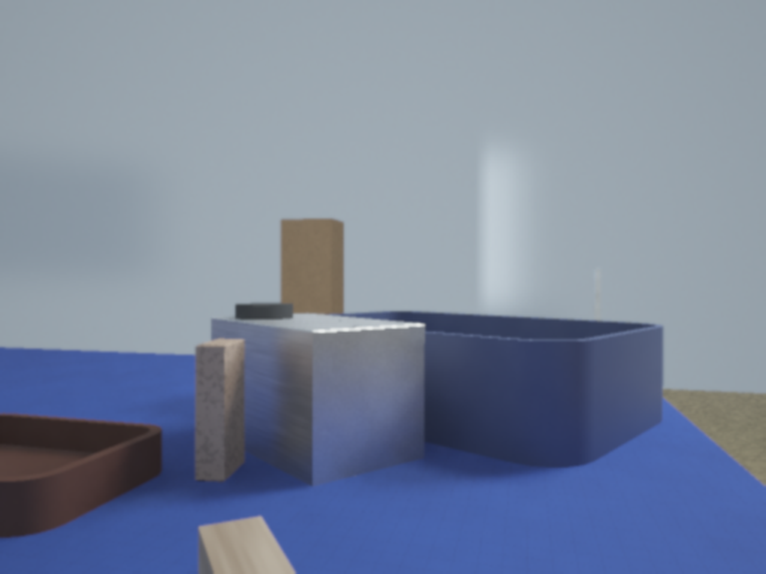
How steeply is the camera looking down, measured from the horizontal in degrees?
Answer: 1
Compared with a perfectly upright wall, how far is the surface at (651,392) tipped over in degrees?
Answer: 0
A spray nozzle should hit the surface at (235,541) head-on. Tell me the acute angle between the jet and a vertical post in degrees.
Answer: 0
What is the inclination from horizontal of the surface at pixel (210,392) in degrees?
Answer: 90
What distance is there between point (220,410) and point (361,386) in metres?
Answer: 0.07
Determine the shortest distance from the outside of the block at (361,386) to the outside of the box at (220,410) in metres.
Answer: 0.01
